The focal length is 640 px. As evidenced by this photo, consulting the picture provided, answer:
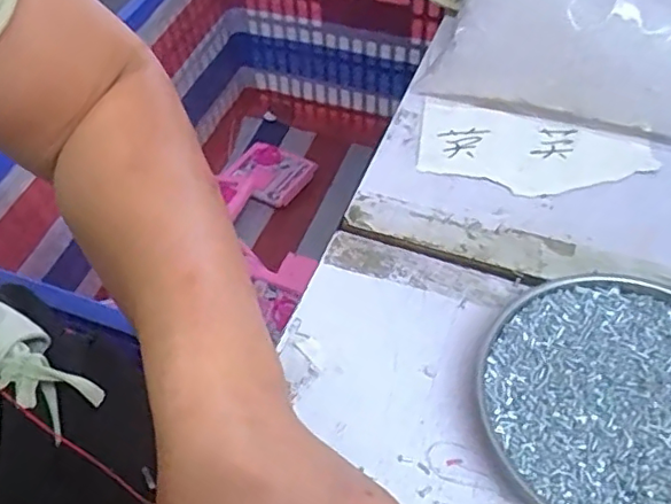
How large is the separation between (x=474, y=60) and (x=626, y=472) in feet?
0.90

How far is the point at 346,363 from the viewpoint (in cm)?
34.2

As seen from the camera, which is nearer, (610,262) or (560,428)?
(560,428)

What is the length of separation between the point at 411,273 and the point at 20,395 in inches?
9.20

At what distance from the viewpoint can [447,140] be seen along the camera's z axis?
43.4cm

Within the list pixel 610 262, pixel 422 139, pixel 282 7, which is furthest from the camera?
pixel 282 7

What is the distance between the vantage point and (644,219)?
0.38m

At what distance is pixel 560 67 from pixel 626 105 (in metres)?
0.05

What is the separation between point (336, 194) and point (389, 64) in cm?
29.9

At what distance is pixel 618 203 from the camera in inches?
15.48

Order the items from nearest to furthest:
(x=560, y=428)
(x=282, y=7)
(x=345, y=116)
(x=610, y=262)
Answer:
1. (x=560, y=428)
2. (x=610, y=262)
3. (x=282, y=7)
4. (x=345, y=116)

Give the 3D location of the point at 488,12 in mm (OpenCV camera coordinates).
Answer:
(97, -153, 422)

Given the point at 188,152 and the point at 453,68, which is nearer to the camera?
the point at 188,152

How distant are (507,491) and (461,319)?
0.10m

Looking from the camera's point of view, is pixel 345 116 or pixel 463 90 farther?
pixel 345 116

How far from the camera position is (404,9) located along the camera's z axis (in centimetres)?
113.8

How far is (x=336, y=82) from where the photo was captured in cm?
132.4

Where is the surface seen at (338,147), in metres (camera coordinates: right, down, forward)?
(0.006, -0.224, 1.390)

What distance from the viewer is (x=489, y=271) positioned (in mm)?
373

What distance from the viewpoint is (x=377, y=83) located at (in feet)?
4.22

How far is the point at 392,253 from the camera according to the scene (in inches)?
15.12

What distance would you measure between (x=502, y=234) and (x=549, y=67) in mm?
120

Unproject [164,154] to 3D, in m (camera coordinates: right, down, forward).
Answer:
(-0.086, -0.049, 0.320)
